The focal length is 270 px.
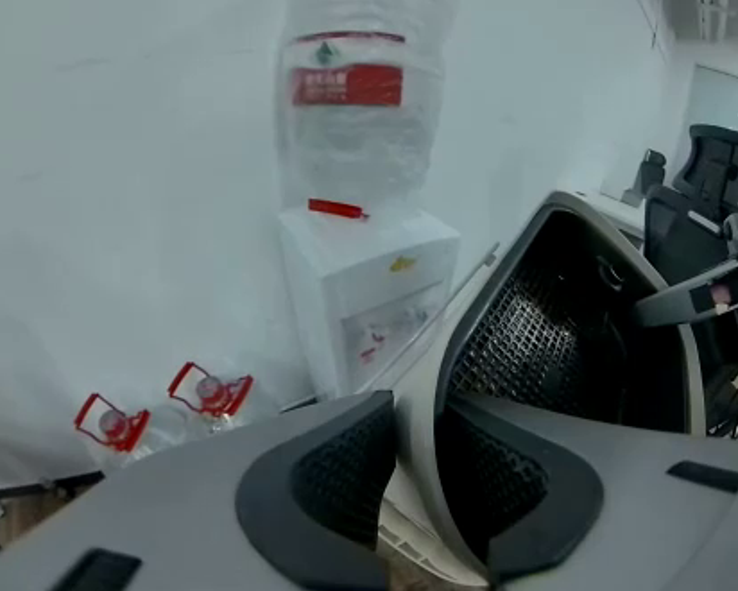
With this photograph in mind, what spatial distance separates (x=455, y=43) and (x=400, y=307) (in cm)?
74.8

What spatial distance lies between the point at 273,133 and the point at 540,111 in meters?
1.071

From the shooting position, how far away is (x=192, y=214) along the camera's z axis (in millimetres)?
528

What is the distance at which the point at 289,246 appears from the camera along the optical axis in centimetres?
53.7

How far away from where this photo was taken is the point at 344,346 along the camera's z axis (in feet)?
1.722

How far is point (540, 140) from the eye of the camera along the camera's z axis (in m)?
0.926

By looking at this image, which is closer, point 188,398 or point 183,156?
point 183,156

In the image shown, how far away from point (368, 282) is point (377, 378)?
1.092 ft

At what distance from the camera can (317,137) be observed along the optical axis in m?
0.359

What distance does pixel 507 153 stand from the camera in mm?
875

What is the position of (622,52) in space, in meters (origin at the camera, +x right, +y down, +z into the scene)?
(1.609, -1.555, 0.841)

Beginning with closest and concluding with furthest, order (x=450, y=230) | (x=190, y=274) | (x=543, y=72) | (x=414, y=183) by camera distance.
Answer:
(x=414, y=183)
(x=450, y=230)
(x=190, y=274)
(x=543, y=72)

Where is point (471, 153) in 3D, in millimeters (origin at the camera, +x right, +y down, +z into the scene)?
(345, -487, 795)

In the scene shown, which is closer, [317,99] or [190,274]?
[317,99]

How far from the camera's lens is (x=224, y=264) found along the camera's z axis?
623 mm

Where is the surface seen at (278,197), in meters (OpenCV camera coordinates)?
(-0.215, -0.221, 0.597)

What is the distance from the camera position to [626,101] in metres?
1.128

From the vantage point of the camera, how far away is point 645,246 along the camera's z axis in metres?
0.524

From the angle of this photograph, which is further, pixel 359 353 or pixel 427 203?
pixel 427 203

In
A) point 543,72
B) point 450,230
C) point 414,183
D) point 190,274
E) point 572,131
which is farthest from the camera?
point 572,131

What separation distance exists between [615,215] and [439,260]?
122.0 cm

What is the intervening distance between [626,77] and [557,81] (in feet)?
3.746

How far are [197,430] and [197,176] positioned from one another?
0.591m
